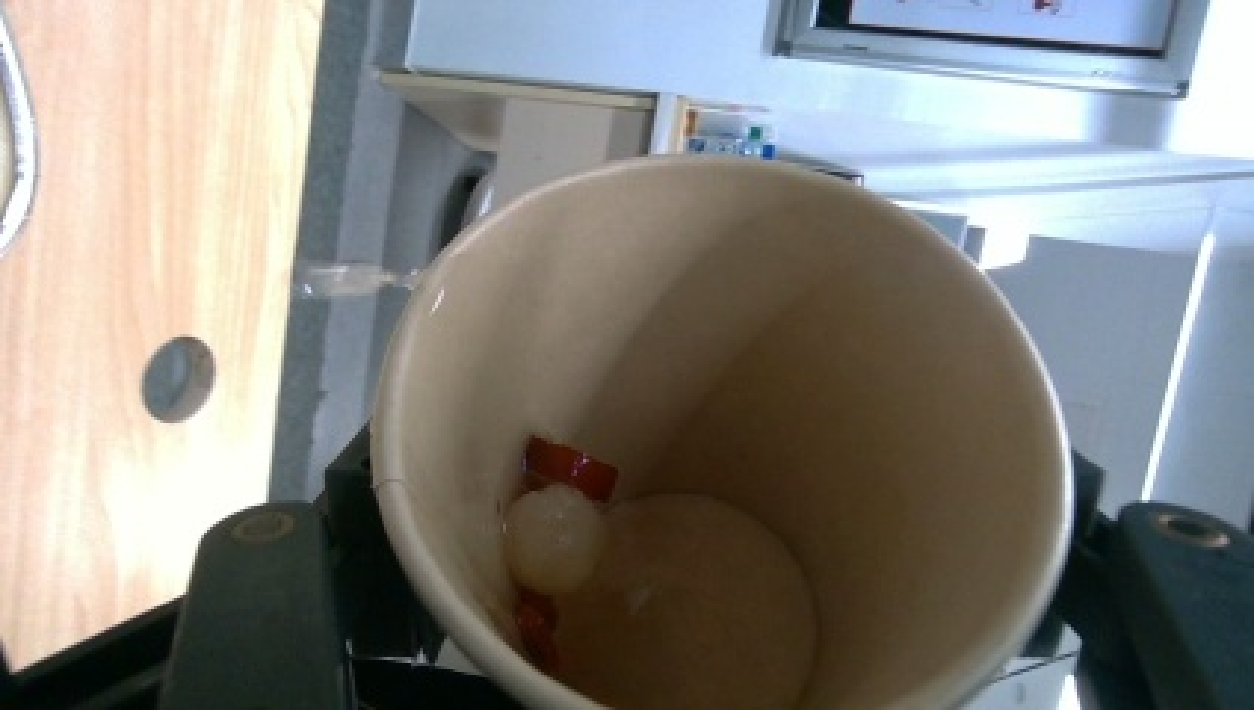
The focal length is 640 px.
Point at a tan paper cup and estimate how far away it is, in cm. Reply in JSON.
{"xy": [702, 318], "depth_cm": 11.7}
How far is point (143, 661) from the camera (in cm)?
6.3
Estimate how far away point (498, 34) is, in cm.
145.3
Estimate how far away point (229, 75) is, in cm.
35.9
